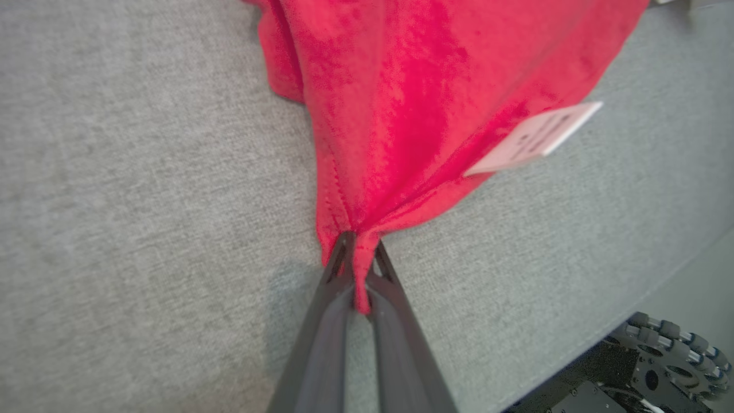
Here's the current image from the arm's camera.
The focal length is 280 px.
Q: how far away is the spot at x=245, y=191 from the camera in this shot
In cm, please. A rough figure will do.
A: It's roughly 9 centimetres from the lens.
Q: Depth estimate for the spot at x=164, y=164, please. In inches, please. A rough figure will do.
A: Somewhere near 3 inches.
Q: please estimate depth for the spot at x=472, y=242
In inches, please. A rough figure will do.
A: It's 4 inches away.
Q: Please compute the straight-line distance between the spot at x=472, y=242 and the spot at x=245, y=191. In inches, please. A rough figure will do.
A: approx 3 inches
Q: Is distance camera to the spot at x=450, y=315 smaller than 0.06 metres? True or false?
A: False
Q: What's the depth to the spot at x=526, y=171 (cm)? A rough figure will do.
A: The camera is 12 centimetres from the spot at x=526, y=171.
